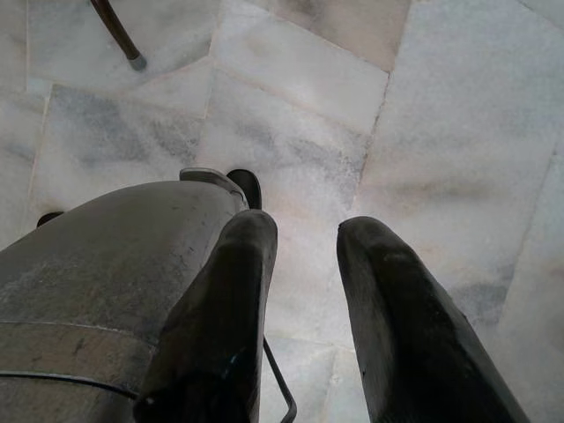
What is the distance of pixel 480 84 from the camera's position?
2.004ft

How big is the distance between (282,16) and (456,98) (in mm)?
329

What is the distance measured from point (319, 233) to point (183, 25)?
42.1cm

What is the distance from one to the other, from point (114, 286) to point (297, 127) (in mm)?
541

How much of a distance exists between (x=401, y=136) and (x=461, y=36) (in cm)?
19.5

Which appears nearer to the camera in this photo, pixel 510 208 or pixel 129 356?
pixel 129 356

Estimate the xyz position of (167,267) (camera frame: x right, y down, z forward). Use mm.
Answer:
(-36, 19, 116)

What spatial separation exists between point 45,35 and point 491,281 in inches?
34.80

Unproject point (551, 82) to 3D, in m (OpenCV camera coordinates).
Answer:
(0.470, -0.217, 0.611)

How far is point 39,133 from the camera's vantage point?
2.004 ft

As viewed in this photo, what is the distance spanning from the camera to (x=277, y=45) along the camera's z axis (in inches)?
23.64

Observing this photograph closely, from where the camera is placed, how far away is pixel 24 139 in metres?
0.612

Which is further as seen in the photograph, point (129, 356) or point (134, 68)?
point (134, 68)

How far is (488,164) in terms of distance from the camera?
62.3 centimetres

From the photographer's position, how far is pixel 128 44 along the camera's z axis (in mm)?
544

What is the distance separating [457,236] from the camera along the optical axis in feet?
2.077

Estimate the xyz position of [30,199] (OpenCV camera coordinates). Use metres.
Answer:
(-0.434, -0.014, 0.620)

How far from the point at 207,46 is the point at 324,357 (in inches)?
23.01

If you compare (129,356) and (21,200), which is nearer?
(129,356)

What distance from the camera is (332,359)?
2.136ft

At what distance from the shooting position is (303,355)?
2.135ft
